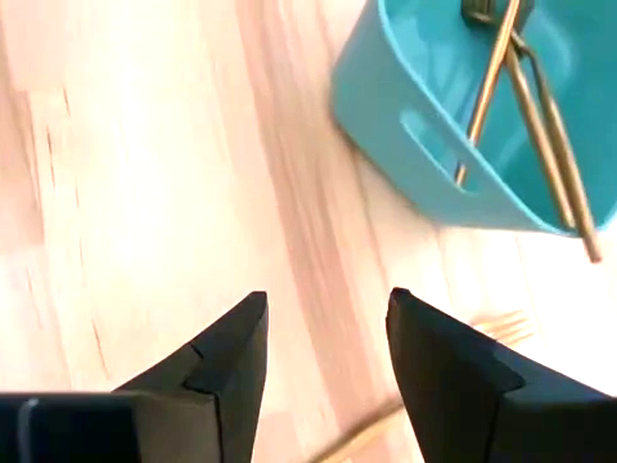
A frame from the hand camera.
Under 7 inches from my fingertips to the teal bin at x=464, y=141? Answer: yes
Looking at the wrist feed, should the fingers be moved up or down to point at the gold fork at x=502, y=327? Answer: down
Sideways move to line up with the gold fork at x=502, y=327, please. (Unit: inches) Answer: right: 4.5 inches
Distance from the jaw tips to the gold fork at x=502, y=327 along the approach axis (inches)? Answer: 4.6 inches
